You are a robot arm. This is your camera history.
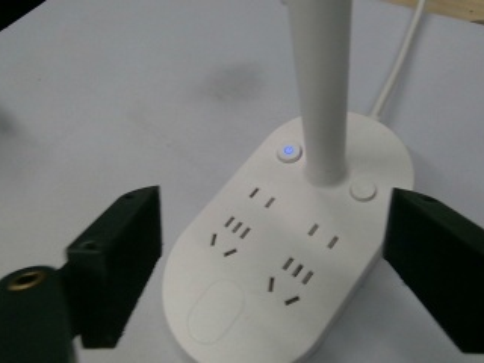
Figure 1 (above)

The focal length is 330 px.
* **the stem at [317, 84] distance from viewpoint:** 0.131 m
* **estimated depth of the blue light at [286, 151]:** 0.214 m
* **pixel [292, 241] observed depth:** 0.184 m
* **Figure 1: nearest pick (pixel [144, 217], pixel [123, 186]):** Pixel [144, 217]
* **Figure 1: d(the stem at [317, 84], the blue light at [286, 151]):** 0.085 m
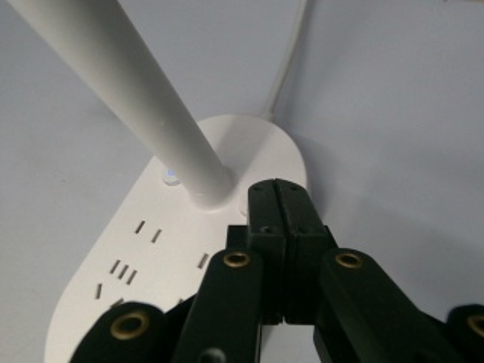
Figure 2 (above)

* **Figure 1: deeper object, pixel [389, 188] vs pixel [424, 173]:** Pixel [424, 173]
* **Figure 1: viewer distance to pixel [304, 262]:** 0.177 m
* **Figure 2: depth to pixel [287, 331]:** 0.164 m
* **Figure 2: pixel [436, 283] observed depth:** 0.155 m
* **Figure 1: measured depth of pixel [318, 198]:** 0.194 m
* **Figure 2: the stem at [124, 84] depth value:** 0.098 m
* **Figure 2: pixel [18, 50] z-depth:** 0.370 m
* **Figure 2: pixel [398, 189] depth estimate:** 0.180 m
